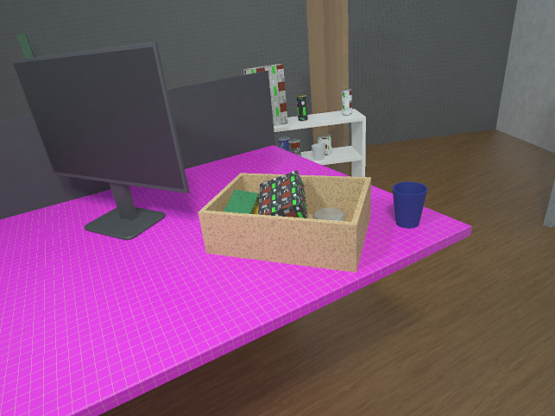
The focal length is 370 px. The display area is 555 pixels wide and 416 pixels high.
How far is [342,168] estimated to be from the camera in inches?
96.63

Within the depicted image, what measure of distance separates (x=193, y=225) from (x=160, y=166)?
219mm

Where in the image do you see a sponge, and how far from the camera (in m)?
(242, 202), 0.959 m

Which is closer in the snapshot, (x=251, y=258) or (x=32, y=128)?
(x=251, y=258)

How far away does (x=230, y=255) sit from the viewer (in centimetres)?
93.4

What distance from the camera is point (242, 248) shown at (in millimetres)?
910

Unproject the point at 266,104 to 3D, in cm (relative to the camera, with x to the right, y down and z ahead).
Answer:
(-5.2, -46.0, 166.5)

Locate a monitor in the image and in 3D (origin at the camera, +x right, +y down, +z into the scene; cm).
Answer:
(107, 126), at (-46.6, -22.4, 99.5)

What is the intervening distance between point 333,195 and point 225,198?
0.978 feet

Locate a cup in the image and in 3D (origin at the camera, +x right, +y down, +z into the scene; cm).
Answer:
(408, 203), at (32.2, -1.1, 94.0)

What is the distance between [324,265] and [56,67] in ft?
2.914

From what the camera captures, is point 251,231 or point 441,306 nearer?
point 251,231

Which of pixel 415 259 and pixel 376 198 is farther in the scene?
pixel 376 198

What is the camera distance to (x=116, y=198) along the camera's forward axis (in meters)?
1.137

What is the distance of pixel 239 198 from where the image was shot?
97.0cm

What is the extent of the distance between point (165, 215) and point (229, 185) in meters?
0.273

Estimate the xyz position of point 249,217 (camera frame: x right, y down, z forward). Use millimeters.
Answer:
(-65, 23, 861)

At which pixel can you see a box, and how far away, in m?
(283,197), 0.917 m

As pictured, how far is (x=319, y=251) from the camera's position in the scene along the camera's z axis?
0.840 meters

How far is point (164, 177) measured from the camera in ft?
3.214

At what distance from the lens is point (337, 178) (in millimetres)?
1015
